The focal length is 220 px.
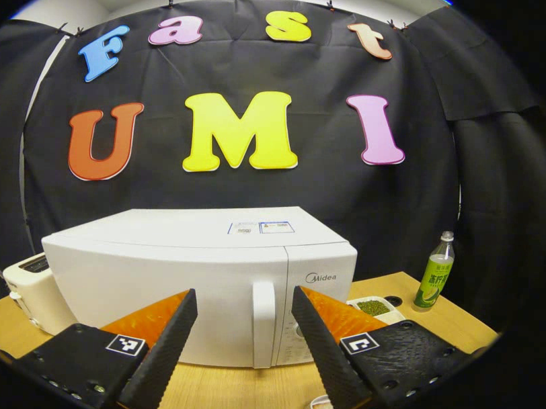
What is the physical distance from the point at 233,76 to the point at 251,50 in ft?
0.522

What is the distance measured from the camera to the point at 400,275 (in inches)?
21.78

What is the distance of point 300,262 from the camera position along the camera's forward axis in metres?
0.192

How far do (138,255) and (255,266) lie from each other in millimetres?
114

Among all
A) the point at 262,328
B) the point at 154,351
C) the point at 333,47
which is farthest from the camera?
the point at 333,47

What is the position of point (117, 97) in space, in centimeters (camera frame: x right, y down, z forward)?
(-52.4, -42.7, 50.7)

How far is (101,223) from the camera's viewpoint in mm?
273

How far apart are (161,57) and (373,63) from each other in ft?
2.718

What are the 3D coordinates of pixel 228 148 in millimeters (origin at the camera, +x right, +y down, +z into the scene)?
(-124, -182, 588)

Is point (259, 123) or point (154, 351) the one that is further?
point (259, 123)

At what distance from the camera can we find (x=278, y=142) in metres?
0.605

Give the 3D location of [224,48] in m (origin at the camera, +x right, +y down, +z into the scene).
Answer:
(-0.151, -0.638, 0.561)

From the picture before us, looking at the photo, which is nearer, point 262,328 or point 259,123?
point 262,328

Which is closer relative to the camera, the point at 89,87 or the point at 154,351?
the point at 154,351

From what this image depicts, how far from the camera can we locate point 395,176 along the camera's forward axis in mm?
647

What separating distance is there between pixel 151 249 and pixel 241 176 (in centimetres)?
43.4

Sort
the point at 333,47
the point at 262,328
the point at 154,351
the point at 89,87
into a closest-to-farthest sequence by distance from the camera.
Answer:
the point at 154,351 → the point at 262,328 → the point at 89,87 → the point at 333,47

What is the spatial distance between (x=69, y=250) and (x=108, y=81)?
76.0 centimetres

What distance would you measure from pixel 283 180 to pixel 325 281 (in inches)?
17.27

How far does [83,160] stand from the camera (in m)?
0.489

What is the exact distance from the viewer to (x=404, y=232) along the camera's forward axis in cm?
67.0

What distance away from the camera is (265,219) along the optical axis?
0.345 meters

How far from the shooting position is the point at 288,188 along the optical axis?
0.607m
